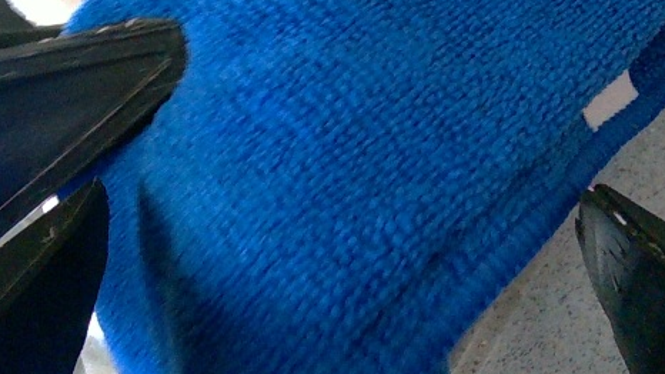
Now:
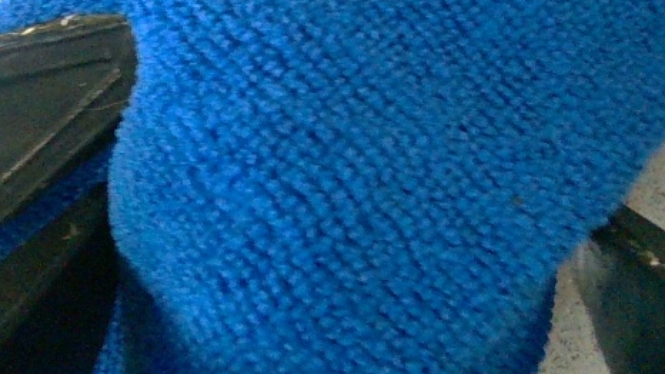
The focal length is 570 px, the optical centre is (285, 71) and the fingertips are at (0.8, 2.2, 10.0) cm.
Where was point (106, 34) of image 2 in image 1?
[160, 34]
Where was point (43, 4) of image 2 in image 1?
[114, 10]
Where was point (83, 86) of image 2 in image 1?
[142, 71]
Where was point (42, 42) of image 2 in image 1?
[112, 38]
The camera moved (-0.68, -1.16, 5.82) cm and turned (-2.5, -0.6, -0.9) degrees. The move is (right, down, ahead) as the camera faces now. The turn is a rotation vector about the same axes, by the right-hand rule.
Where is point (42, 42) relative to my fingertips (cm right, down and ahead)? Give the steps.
In image 1: (112, 38)
Lens distortion: small
Corrected for the turn = (112, 38) rotated by (2.5, 0.6, 0.9) degrees = (119, 10)
Shift in x = 119 - 42 = 77 px
Pixels from centre = 119 - 285 = -166 px
Depth = (focal length * move right - pixels from centre * move ahead) / shift = (570 * (-0.68) - (-166) * 5.82) / 77 = (-387.6 - (-966.12)) / 77 = 578.52 / 77 = 7.5 cm
Right of the camera = (x - centre x) * depth / focal length = (42 - 285) * 7.5 / 570 = -3.2 cm
Down from the camera = (y - centre y) * depth / focal length = (42 - 71) * 7.5 / 570 = -0.4 cm
Offset = (right, down, depth) - fingertips = (-3.2, -0.4, 7.5) - (0.8, 2.2, 10.0) = (-4.0, -2.6, -2.5) cm
Would the fingertips close on that exact spot? no
